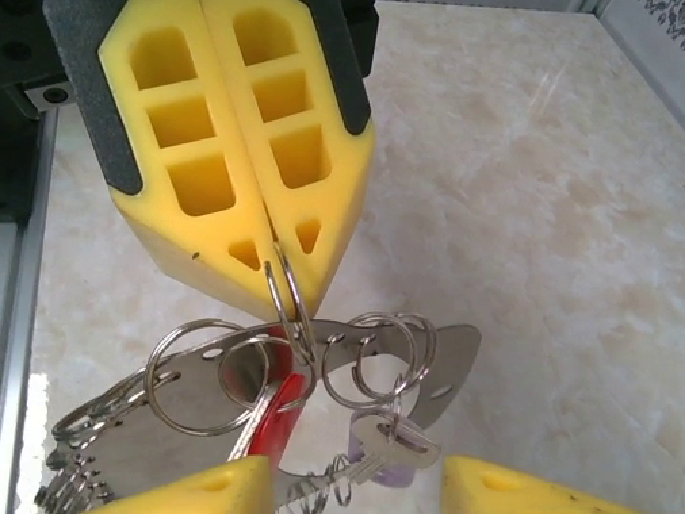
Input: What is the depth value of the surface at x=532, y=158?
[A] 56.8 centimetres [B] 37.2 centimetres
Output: [A] 56.8 centimetres
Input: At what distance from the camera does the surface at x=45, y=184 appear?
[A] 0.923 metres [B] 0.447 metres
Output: [B] 0.447 metres
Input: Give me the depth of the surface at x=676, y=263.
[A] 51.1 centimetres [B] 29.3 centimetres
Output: [A] 51.1 centimetres
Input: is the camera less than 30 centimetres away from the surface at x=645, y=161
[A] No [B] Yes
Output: [A] No
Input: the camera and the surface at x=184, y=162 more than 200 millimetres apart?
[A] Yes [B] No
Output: [B] No
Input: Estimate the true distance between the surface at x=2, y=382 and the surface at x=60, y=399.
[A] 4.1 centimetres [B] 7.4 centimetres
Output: [A] 4.1 centimetres
